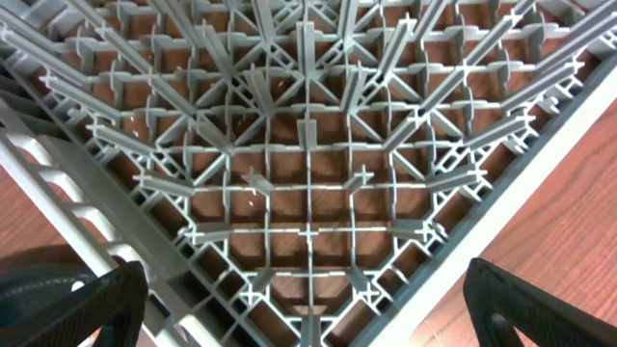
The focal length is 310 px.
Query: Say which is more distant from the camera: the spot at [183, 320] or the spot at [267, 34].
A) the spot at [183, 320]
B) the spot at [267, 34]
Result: B)
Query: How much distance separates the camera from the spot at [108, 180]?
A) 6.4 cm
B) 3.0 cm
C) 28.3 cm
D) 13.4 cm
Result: C)
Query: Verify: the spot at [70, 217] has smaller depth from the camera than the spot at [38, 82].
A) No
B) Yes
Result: B)
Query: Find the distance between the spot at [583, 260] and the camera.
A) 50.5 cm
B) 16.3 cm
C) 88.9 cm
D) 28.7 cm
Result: D)
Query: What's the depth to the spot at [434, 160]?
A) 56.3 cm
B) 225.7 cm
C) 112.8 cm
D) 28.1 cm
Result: D)
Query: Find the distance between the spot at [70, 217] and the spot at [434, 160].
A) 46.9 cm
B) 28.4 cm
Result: B)
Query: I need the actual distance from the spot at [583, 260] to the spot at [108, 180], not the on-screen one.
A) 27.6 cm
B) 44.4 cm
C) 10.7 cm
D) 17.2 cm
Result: B)
